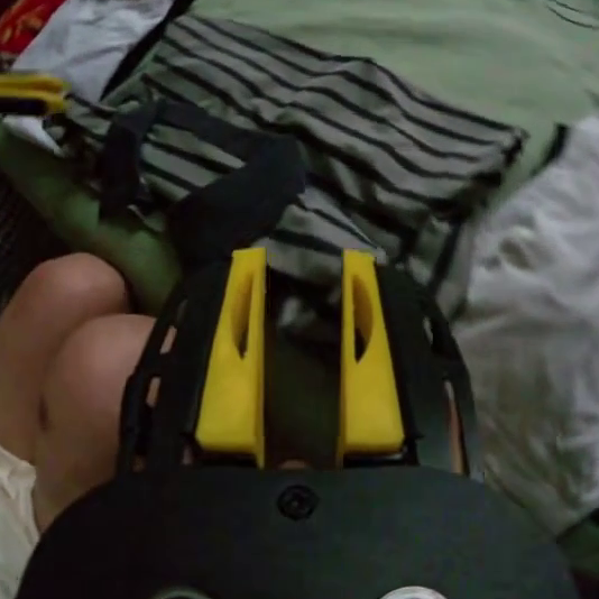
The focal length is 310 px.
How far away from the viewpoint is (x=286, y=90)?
0.383 meters

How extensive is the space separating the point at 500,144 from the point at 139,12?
68.8 cm

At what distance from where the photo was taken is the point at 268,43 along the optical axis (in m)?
0.408

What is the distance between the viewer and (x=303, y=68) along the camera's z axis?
39.1cm

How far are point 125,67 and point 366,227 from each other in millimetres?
549

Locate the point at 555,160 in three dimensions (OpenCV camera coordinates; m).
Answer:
(0.295, -0.150, 0.261)

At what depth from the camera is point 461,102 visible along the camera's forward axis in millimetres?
360

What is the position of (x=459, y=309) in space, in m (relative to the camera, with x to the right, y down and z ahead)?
(0.146, 0.011, 0.266)

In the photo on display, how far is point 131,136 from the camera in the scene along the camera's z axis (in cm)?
37.2

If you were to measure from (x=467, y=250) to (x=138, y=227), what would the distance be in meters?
0.403

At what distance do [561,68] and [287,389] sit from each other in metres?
0.729

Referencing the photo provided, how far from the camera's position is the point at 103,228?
16.11 inches

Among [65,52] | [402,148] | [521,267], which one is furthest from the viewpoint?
[65,52]

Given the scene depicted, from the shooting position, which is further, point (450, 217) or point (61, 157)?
point (61, 157)

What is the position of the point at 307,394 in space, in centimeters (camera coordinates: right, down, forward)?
(0.8, 10.1, 32.7)

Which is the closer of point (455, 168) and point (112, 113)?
point (455, 168)

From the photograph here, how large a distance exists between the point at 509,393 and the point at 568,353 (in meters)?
0.064

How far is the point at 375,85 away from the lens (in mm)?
345

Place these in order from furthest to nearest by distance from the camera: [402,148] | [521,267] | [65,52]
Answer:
[65,52] > [402,148] > [521,267]

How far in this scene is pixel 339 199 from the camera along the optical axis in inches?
12.76

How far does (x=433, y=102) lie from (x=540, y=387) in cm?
34.7

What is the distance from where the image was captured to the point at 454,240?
0.901 ft

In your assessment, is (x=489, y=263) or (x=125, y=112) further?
(x=125, y=112)
